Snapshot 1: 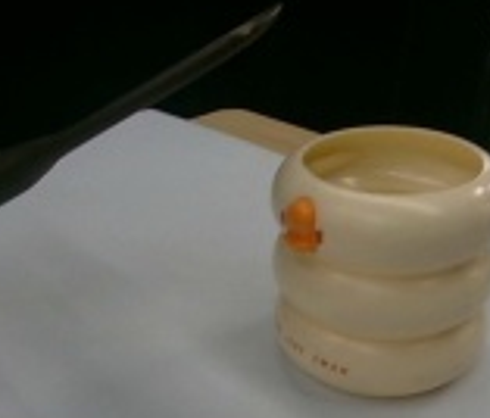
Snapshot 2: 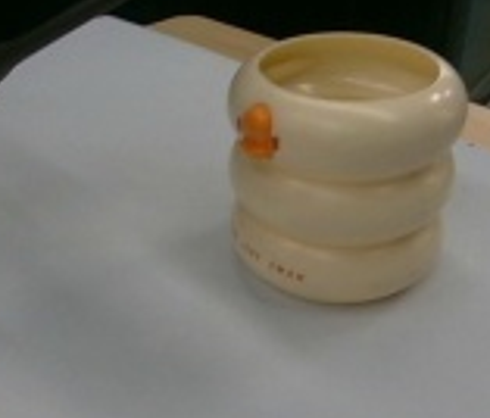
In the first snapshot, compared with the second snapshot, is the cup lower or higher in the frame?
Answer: Lower
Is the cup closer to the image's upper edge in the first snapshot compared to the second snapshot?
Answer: No
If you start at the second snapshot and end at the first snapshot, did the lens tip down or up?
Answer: Up
